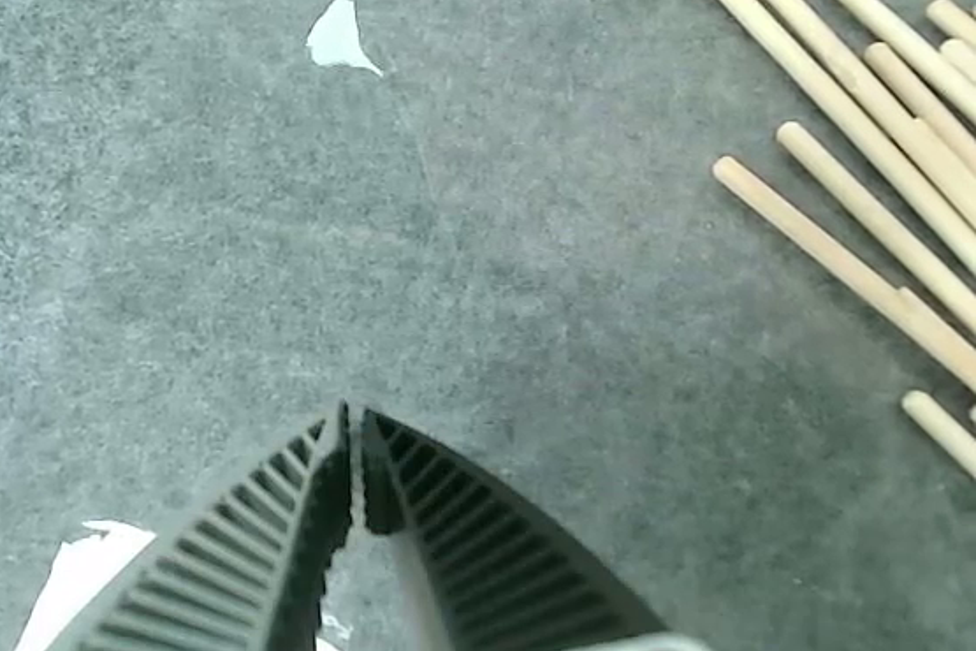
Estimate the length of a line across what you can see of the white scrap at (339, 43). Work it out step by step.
Physical span ≈ 1.4 cm
Edge pixels: (310, 56), (359, 36)
Apparent span = √((359 − 310)² + (56 − 36)²) = 53 px
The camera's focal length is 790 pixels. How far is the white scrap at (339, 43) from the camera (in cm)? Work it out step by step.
Distance = focal length × physical span ÷ apparent span = 790 × 1.4 ÷ 53 = 20.9 cm
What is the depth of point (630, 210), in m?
0.19
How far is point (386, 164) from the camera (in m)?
0.20
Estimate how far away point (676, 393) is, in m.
0.18
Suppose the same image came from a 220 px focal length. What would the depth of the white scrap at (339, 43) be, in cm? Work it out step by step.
Distance = focal length × physical span ÷ apparent span = 220 × 1.4 ÷ 53 = 5.8 cm
